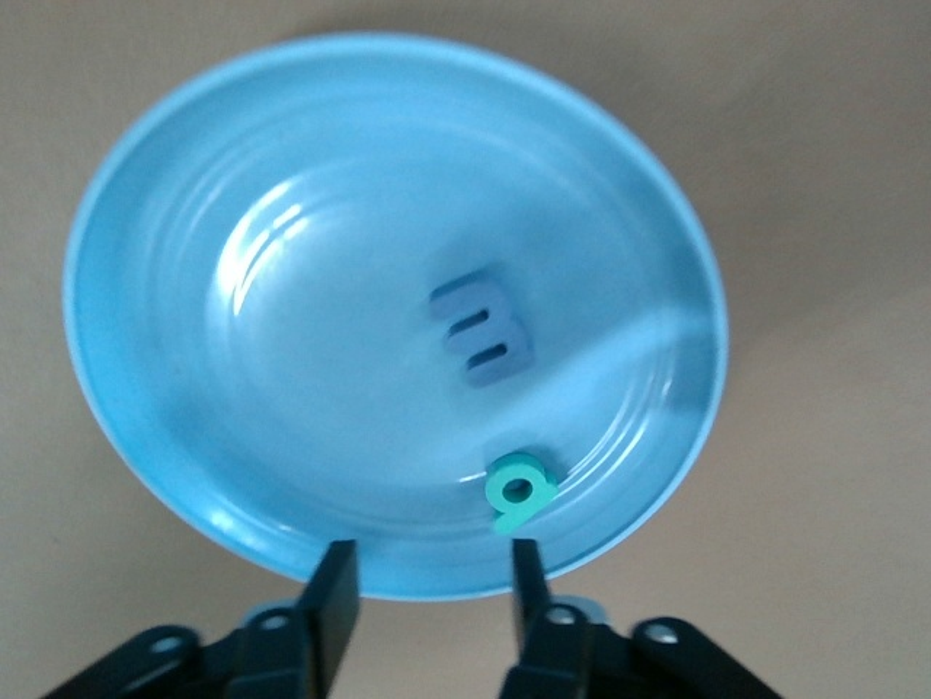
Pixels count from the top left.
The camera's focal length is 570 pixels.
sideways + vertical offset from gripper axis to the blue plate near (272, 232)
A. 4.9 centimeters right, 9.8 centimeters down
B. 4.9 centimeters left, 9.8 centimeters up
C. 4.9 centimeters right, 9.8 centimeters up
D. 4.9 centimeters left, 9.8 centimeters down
B
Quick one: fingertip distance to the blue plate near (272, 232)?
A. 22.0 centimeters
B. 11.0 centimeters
B
